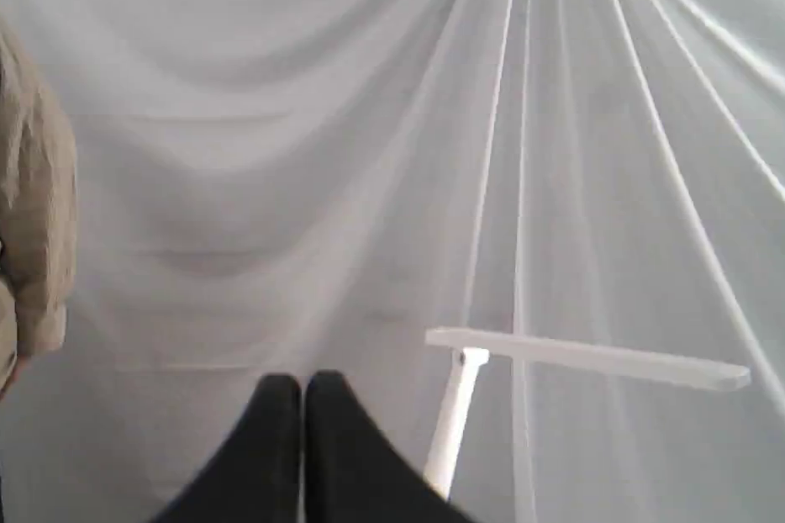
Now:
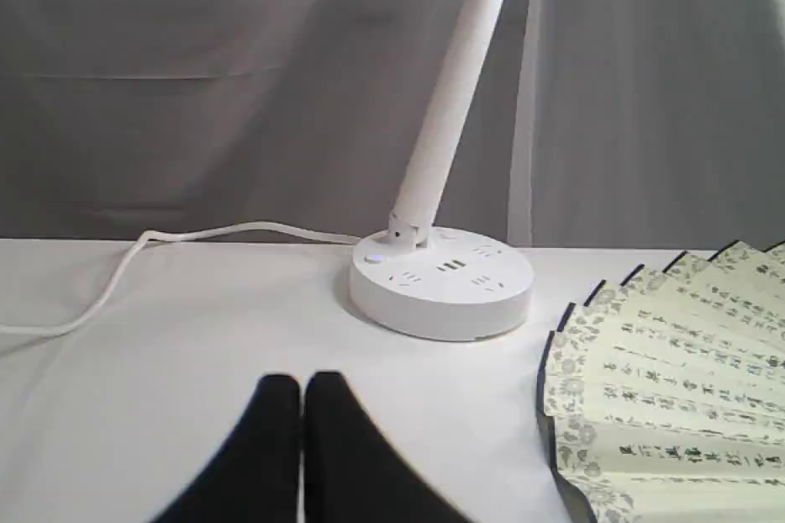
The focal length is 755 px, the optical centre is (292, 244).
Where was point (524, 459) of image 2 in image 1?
out of view
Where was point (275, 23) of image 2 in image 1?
[306, 321]
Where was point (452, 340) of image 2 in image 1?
out of view
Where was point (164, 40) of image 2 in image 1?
[213, 335]
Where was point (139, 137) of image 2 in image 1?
[190, 416]
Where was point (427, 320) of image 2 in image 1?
out of view
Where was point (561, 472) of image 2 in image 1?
out of view
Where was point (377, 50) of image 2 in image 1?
[393, 342]
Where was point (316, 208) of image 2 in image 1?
hidden
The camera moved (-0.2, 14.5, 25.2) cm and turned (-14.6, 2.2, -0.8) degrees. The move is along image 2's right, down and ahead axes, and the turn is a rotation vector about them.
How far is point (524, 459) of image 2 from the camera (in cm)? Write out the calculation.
Same point in image 1: out of view, so can't triangulate
Depth ≈ 43.9 cm
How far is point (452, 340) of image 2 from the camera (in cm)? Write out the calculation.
Same point in image 1: out of view, so can't triangulate
Depth ≈ 55.7 cm
